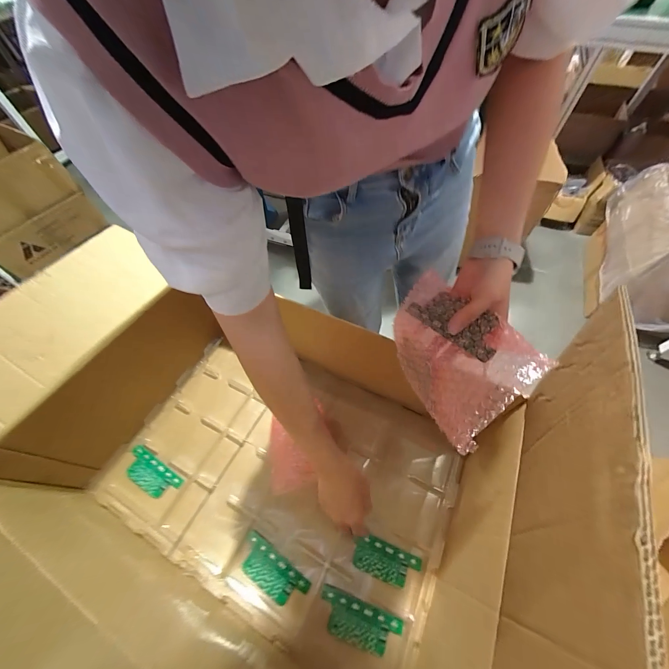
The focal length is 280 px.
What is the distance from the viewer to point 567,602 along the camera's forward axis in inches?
7.90

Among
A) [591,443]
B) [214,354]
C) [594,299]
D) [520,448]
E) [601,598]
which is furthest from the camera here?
[594,299]

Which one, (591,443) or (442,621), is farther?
(442,621)

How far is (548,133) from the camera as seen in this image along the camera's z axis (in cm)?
30.3

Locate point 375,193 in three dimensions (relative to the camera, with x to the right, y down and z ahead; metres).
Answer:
(0.056, -0.192, 0.383)

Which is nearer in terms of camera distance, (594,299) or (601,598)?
(601,598)

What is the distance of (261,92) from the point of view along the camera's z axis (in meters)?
0.17

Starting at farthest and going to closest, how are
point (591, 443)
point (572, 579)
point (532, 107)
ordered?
point (532, 107)
point (591, 443)
point (572, 579)

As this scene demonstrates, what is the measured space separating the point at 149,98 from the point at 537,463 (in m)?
0.47

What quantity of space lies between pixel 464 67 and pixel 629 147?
7.223 feet

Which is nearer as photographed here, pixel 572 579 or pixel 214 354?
pixel 572 579

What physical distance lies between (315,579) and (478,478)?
0.33 m

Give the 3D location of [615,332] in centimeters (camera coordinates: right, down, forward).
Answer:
(23.6, -0.2, 23.8)

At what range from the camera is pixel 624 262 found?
1151 mm

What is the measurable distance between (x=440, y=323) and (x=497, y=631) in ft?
1.08

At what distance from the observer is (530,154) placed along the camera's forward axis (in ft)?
1.03

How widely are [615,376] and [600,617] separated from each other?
0.16 metres

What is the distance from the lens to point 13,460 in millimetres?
434

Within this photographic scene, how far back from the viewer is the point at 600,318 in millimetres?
268

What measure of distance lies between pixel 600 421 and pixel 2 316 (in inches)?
32.90

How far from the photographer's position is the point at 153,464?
593 mm

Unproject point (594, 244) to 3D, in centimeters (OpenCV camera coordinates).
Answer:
(136.7, -47.2, 148.5)

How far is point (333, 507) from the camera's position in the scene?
0.39m
